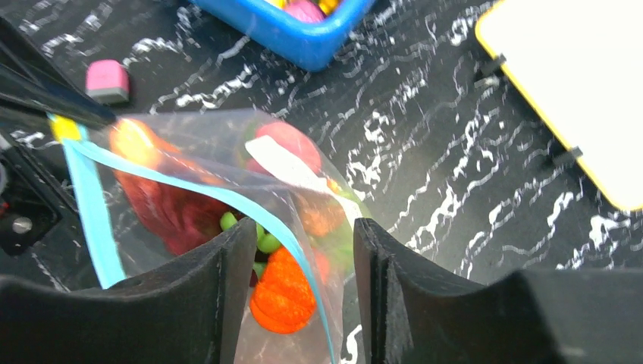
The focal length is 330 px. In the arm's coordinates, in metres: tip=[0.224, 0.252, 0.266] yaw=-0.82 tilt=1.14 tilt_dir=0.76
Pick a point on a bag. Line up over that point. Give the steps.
Bag: at (190, 171)
Where the gripper would land: (316, 253)
Error right in the image ~ -0.066 m
Error up in the image ~ 0.034 m
Image right, in the arm's axes = (cos(yaw), sin(yaw)) = (cos(-0.82), sin(-0.82)) = (0.682, -0.731)
Image up, in the arm's axes = (-sin(yaw), cos(yaw)) = (0.731, 0.682)
Move = error right * image right + error up * image up = -0.066 * (0.682, -0.731) + 0.034 * (0.731, 0.682) = (-0.020, 0.071) m
Target = tip + move = (0.224, 0.252) + (-0.020, 0.071) = (0.204, 0.323) m
Distance to move = sqrt((-0.020)**2 + 0.071**2) = 0.074 m
Lined up before moving (within 0.02 m)? 0.074 >= 0.02, so no
